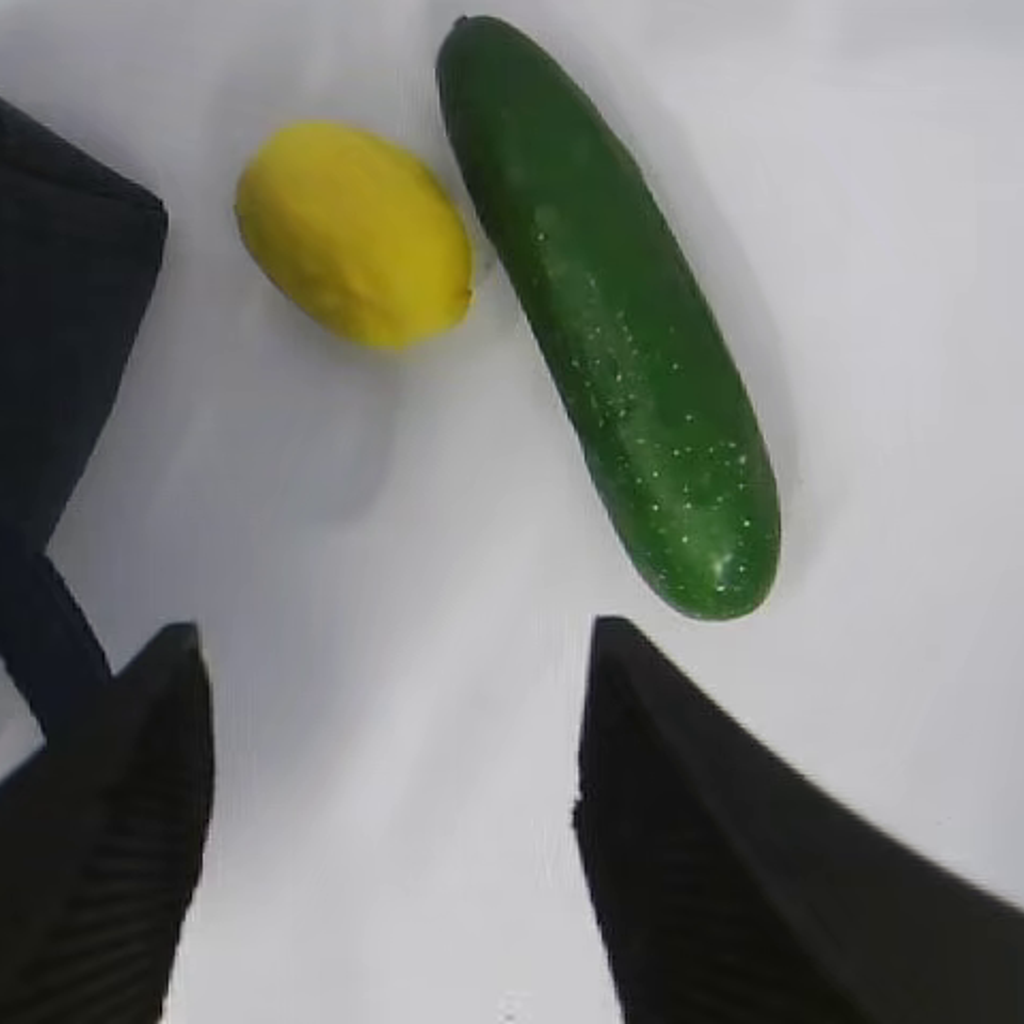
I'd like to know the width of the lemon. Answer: It measures about 72 mm.
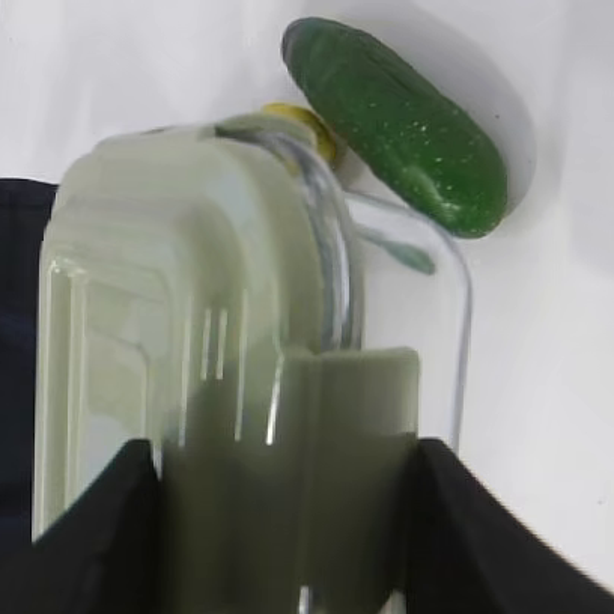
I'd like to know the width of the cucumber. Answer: It measures about 43 mm.
